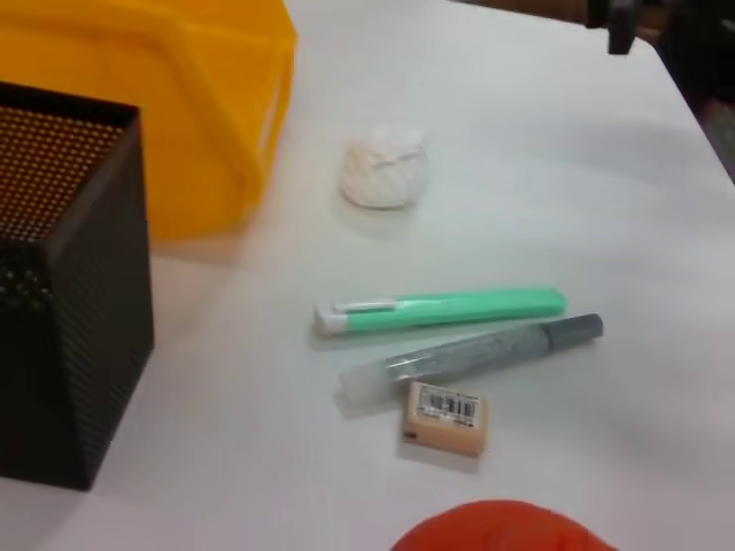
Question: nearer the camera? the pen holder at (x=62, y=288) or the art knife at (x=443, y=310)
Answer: the pen holder

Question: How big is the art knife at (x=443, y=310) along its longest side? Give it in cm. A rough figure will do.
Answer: around 12 centimeters

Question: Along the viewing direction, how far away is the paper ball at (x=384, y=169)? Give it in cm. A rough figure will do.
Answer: around 42 centimeters

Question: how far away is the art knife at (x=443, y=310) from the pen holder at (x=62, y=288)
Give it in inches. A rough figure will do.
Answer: around 7 inches

